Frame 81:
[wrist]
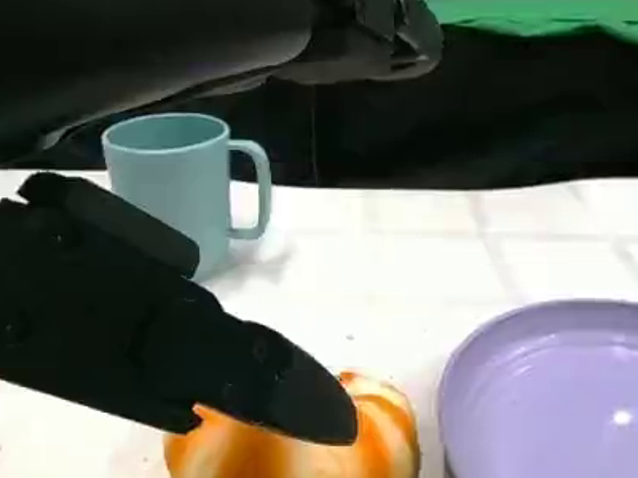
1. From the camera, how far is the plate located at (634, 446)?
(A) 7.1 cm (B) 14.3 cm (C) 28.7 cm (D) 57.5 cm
C
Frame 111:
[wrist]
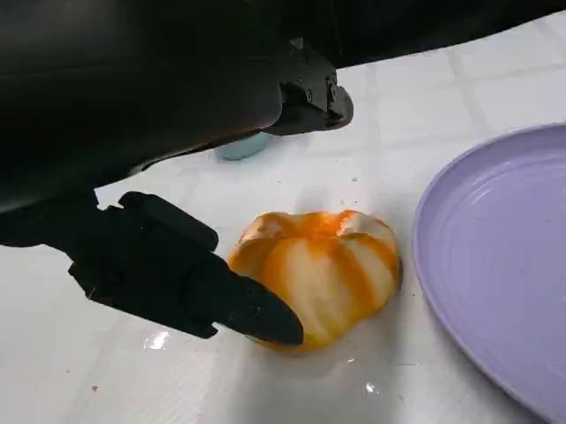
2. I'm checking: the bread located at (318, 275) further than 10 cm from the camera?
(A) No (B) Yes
B
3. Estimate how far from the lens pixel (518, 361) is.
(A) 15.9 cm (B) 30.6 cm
A
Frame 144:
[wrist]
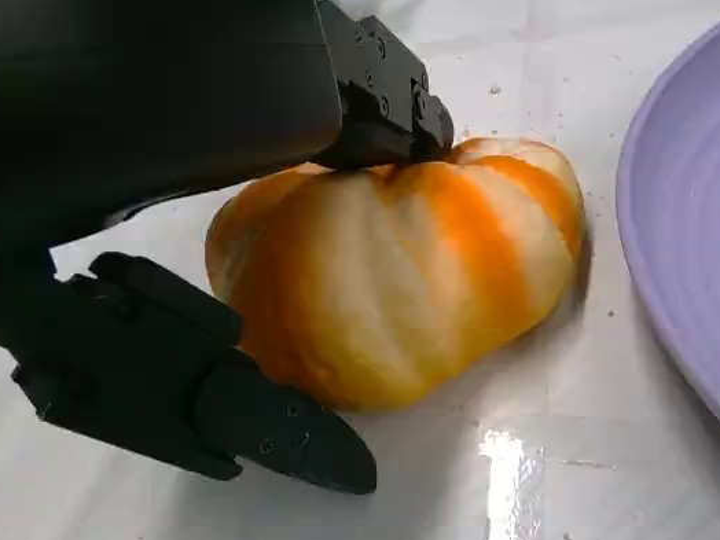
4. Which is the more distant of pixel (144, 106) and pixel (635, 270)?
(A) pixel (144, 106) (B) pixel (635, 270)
B
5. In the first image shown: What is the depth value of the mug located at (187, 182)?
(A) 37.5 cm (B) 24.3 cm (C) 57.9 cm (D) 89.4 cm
A
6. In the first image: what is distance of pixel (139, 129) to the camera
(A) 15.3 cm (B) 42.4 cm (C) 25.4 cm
B
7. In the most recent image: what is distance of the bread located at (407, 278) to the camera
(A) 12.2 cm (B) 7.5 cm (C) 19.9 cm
A
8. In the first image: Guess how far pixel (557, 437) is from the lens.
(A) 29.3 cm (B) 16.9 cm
A
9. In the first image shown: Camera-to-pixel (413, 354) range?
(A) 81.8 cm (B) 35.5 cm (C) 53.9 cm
B
